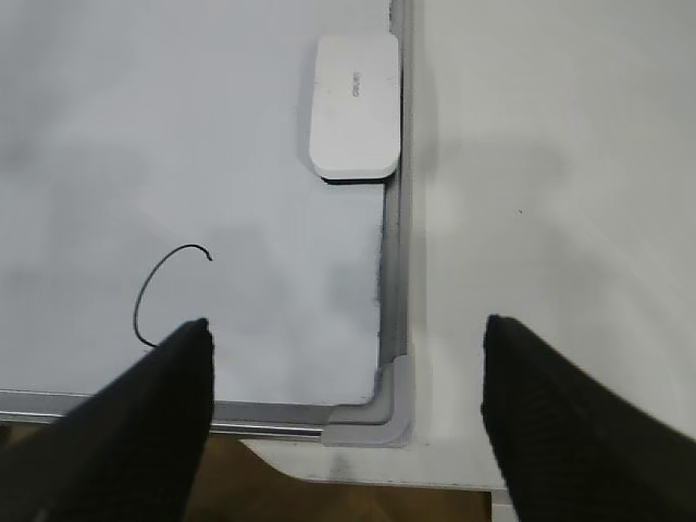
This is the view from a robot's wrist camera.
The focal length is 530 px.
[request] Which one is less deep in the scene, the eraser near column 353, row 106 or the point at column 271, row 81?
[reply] eraser near column 353, row 106
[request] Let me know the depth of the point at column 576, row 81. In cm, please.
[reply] 41.4
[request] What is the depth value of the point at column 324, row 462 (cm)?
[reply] 28.9
